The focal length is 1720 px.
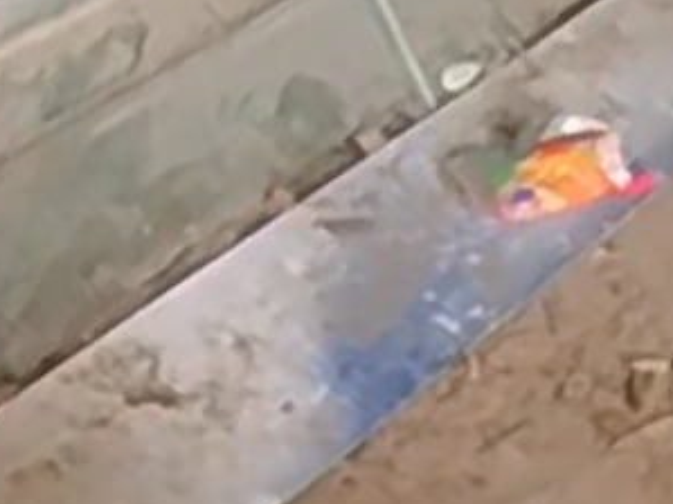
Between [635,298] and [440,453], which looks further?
[635,298]

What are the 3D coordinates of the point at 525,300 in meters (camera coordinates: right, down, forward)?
(0.154, 0.040, 1.440)

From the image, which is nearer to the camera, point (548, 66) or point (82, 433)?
point (82, 433)

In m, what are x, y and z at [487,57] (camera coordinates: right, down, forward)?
(0.144, -0.187, 1.697)

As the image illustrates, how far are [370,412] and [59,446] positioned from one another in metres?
0.236

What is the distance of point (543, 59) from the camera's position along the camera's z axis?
1.719m

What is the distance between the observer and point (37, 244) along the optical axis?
1331 mm

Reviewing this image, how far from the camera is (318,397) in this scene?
1319 mm

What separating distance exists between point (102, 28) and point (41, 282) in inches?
9.11

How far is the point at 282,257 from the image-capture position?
4.756ft

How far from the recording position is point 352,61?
5.257 ft

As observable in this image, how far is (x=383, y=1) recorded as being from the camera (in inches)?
64.43

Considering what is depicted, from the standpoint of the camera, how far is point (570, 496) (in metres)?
1.267

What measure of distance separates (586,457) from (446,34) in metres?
0.531

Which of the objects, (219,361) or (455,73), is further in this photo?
(455,73)

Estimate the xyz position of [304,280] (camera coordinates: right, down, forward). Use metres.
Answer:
(-0.026, 0.023, 1.427)

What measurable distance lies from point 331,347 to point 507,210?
0.249m

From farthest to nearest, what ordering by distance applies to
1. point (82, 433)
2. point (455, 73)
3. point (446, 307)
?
point (455, 73), point (446, 307), point (82, 433)

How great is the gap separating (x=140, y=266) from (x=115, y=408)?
154 mm

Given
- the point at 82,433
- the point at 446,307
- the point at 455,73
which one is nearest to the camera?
the point at 82,433

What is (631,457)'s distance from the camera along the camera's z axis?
1304 mm

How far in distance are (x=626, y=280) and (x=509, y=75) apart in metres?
0.302

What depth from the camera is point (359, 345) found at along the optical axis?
4.480ft
